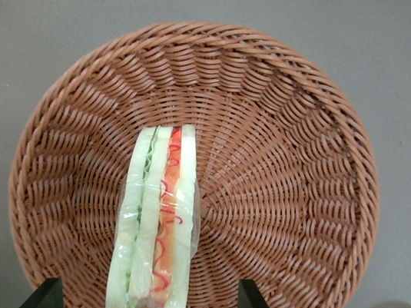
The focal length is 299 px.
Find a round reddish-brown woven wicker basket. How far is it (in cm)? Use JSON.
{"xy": [288, 176], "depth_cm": 27.0}
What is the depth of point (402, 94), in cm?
26.8
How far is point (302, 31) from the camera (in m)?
0.262
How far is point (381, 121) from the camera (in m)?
0.273
